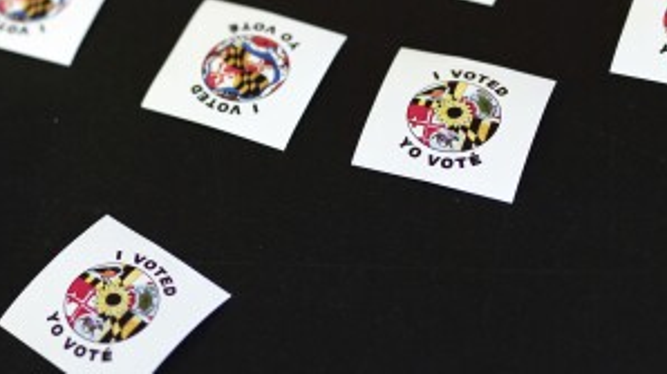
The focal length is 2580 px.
(1) How far is the printed paper card at (x=453, y=124) from me, looking through this camera in m? Reply in plain English.
Solution: The z-distance from the camera to the printed paper card at (x=453, y=124) is 0.954 metres.
(2) what depth is point (x=482, y=198) at
I need it in m. Reply in plain English.
Solution: The camera is separated from point (x=482, y=198) by 0.931 metres.
(3) Point (x=439, y=242) is how far from the camera in m? Reply in plain English.
Solution: Point (x=439, y=242) sits 0.921 metres from the camera.
(4) Camera distance of point (x=303, y=52) in m? Reply in plain English.
Solution: From the lens, point (x=303, y=52) is about 0.990 metres away.
(5) Give me the range from the camera to point (x=242, y=83). I need it in m. Reply in plain English.
Solution: Seen from the camera, point (x=242, y=83) lies at a depth of 0.988 metres.
